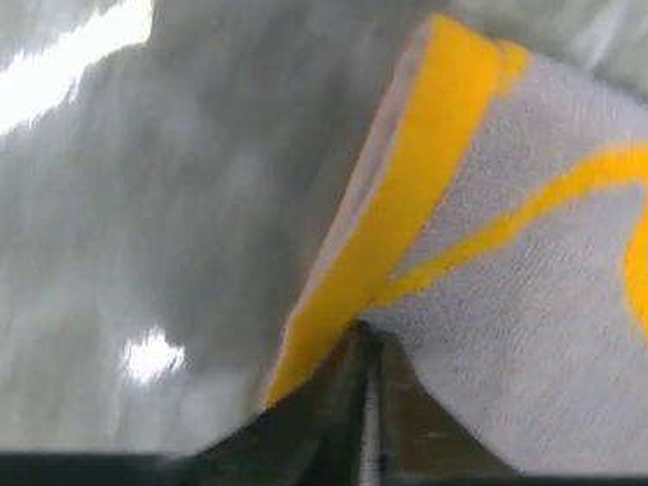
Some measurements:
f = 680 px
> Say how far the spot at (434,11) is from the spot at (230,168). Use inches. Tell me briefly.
The real-world distance between the spot at (434,11) and the spot at (230,168) is approximately 2.0 in.
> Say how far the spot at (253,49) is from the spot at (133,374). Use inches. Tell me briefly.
The real-world distance between the spot at (253,49) and the spot at (133,374) is approximately 2.9 in.
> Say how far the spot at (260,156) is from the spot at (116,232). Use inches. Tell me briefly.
The real-world distance between the spot at (260,156) and the spot at (116,232) is approximately 1.3 in.
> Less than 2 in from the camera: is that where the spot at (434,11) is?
no
